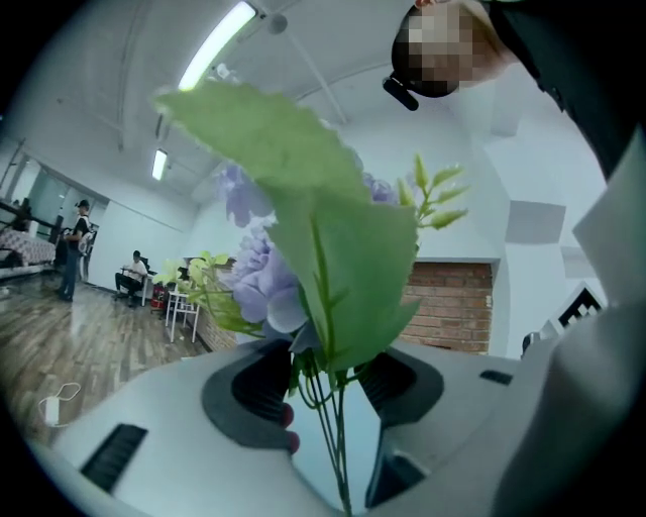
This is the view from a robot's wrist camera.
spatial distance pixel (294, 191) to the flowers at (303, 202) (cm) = 0.6
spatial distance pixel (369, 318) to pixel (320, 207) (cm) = 5.6
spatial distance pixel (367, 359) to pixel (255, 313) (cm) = 7.4
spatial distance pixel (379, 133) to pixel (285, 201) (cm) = 165.0
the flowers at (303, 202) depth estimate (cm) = 6.1
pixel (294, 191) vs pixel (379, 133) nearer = pixel (294, 191)
